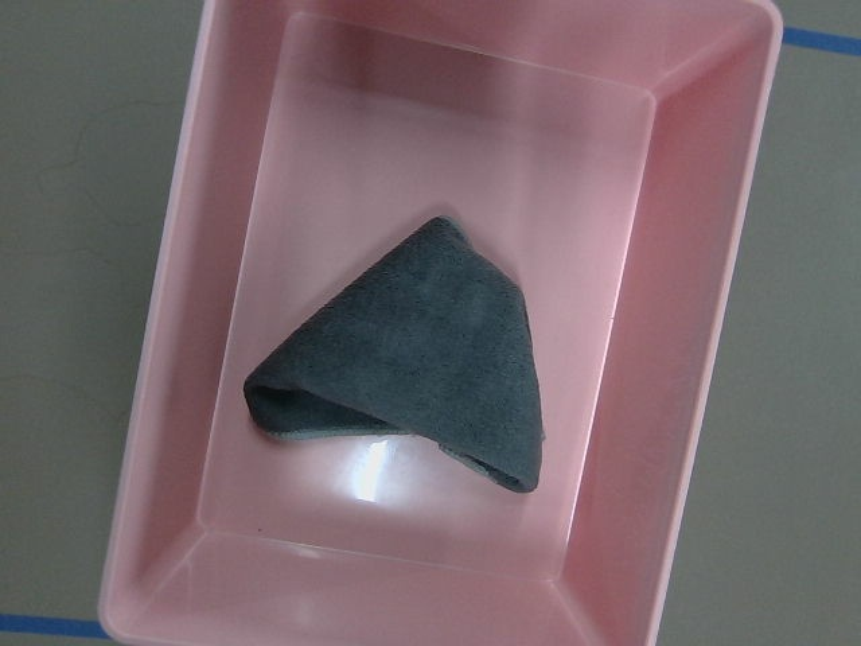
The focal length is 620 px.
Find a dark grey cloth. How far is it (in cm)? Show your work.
Location: (417, 349)
Opposite edges: (391, 434), (441, 216)
Size in the image = √((441 - 391)² + (434 - 216)²) = 224 px
Real size ≈ 13.0 cm
Distance from the camera = focal length × real size / size in the image = 620 × 13.0 / 224 = 36.0 cm
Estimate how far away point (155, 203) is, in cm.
35.9
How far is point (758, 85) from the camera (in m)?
0.280
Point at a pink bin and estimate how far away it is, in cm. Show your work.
Location: (162, 338)
Opposite edges: (157, 270), (711, 367)
Size in the image = √((711 - 157)² + (367 - 270)²) = 562 px
Real size ≈ 24.6 cm
Distance from the camera = focal length × real size / size in the image = 620 × 24.6 / 562 = 27.1 cm
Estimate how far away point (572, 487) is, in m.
0.384
